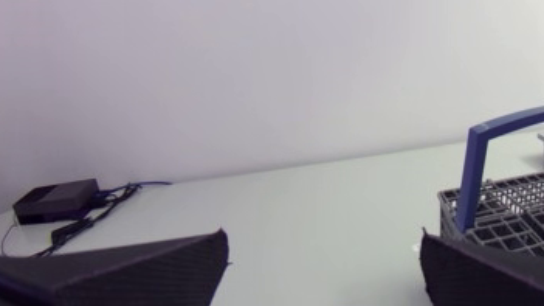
If you stretched a string from point (292, 145) straight to point (256, 30), how long would it be?
[a] 42 centimeters
[b] 17 centimeters
[c] 27 centimeters
[d] 64 centimeters
c
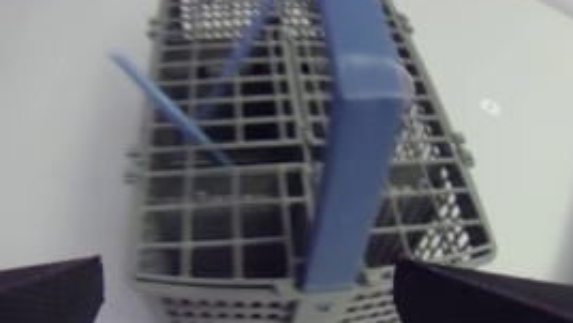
If you stretched a string from point (541, 240) straight to point (82, 97), how long would it be?
[a] 39 centimeters
[b] 11 centimeters
[c] 21 centimeters
[d] 6 centimeters
a
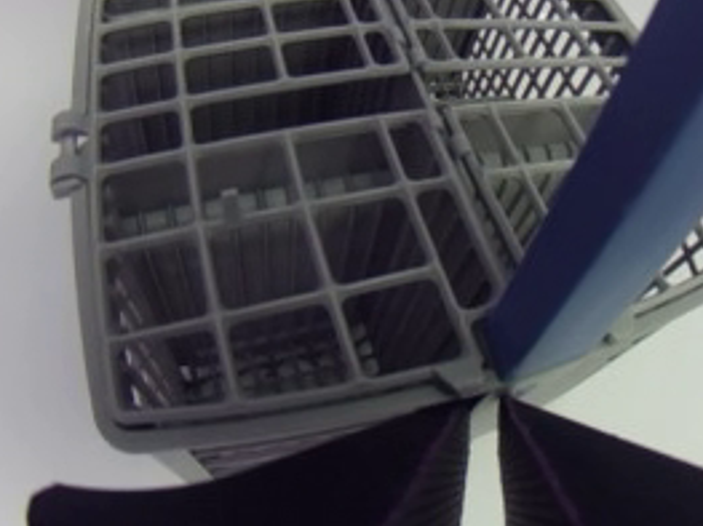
If you stretched a string from point (22, 428) straight to point (658, 401), how long would it be?
[a] 6 centimeters
[b] 25 centimeters
[c] 12 centimeters
b
